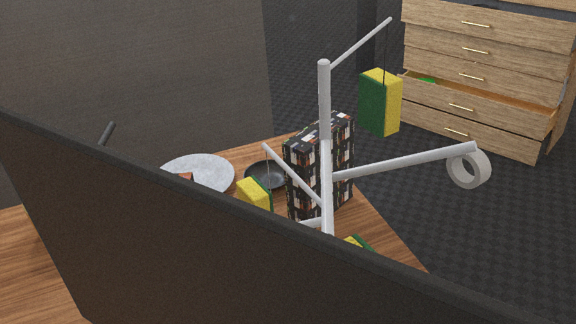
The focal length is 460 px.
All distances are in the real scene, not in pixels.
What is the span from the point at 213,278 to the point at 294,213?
0.61 metres

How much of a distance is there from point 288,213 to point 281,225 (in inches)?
28.01

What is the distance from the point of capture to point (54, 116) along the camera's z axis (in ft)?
4.63

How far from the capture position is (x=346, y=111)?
2.76 metres

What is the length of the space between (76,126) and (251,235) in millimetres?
1318

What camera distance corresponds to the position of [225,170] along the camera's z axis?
1.17 m

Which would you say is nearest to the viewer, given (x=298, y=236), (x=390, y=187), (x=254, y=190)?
(x=298, y=236)

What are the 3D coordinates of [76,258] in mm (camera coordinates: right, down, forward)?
(-248, 113, 542)

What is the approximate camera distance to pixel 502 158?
2285 mm

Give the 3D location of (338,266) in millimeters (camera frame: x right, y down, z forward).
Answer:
(30, 63, 277)

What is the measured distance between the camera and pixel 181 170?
1.20 m

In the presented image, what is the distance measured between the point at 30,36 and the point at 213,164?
62.7cm

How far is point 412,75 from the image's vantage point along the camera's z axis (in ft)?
8.60

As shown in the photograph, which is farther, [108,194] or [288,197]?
[288,197]

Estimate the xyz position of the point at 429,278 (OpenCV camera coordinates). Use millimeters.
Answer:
(75, 62, 246)

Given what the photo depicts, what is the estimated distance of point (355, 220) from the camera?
101.1cm

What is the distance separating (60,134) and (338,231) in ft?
2.26

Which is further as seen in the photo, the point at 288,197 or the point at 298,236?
the point at 288,197

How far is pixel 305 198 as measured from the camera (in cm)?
92.7

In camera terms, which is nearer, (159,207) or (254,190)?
(159,207)

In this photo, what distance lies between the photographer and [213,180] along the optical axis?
3.787 ft

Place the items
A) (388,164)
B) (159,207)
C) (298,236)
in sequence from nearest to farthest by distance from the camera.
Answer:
(298,236) → (159,207) → (388,164)

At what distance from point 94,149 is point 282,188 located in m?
0.76
